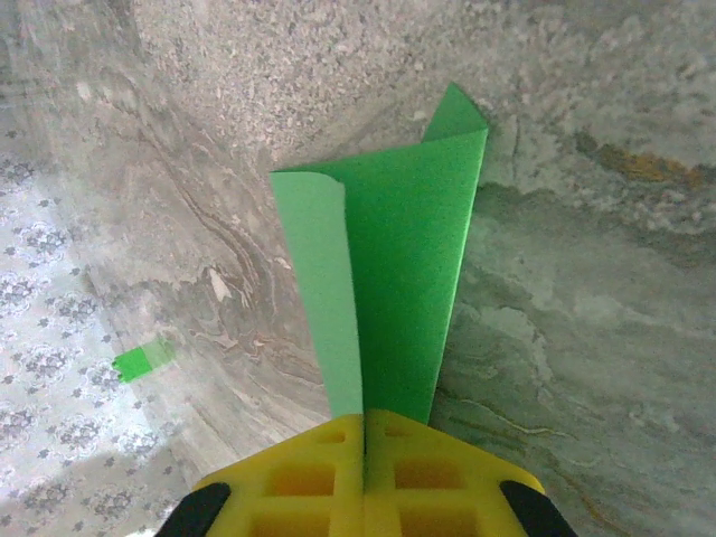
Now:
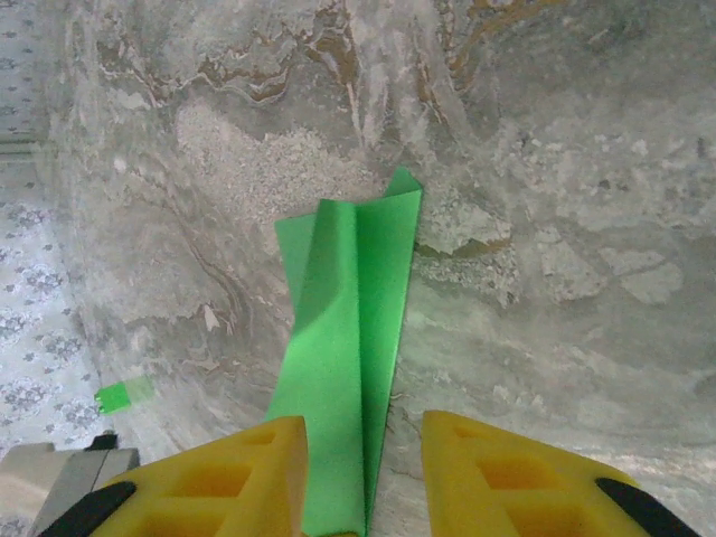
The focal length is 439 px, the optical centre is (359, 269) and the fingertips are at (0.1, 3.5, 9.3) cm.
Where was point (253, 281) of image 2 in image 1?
[269, 237]
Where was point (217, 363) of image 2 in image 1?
[235, 340]
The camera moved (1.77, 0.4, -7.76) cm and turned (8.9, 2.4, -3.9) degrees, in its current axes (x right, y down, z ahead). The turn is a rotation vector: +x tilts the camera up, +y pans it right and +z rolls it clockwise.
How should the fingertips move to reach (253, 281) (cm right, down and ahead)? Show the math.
In image 1: (269, 237)
Lens distortion: small
With the camera's turn undone = (269, 237) rotated by (-8.9, -2.4, 3.9) degrees = (250, 299)
Disparity in y = 299 − 281 = 18 px
Pixels from centre = 299 − 269 = 30 px
Depth = (focal length × move down − pixels from centre × move ahead) / disparity = (439 × 0.4 − 30 × (-7.76)) / 18 = (175.6 − (-232.8)) / 18 = 408.4 / 18 = 22.7 cm
Right of the camera = (x − centre x) × depth / focal length = (253 − 359) × 22.7 / 439 = -5.5 cm
Down from the camera = (y − centre y) × depth / focal length = (281 − 269) × 22.7 / 439 = 0.6 cm
From the fingertips = (right, down, depth) − fingertips = (-5.5, 0.6, 22.7) − (0.1, 3.5, 9.3) = (-5.6, -2.9, 13.4) cm
Between the fingers? no
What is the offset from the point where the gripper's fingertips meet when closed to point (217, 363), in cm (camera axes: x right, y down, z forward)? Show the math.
In image 1: (235, 340)
Lens distortion: small
With the camera's turn undone = (235, 340) rotated by (-8.9, -2.4, 3.9) degrees = (203, 404)
Disparity in y = 404 − 363 = 41 px
Pixels from centre = 404 − 269 = 135 px
Depth = (focal length × move down − pixels from centre × move ahead) / disparity = (439 × 0.4 − 135 × (-7.76)) / 41 = (175.6 − (-1047.6)) / 41 = 1223.2 / 41 = 29.8 cm
Right of the camera = (x − centre x) × depth / focal length = (217 − 359) × 29.8 / 439 = -9.6 cm
Down from the camera = (y − centre y) × depth / focal length = (363 − 269) × 29.8 / 439 = 6.4 cm
From the fingertips = (right, down, depth) − fingertips = (-9.6, 6.4, 29.8) − (0.1, 3.5, 9.3) = (-9.7, 2.9, 20.5) cm
Between the fingers? no
